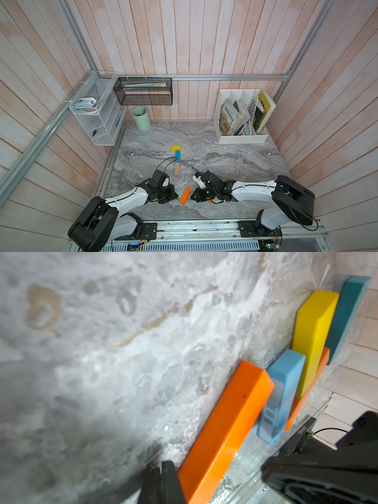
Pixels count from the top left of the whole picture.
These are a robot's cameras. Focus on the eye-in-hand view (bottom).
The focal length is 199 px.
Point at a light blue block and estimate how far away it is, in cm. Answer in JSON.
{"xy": [281, 394], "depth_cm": 14.5}
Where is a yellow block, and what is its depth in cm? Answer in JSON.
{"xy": [314, 339], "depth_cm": 14.2}
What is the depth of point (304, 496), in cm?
12.4
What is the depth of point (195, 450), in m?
0.111
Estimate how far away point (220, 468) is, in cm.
11.6
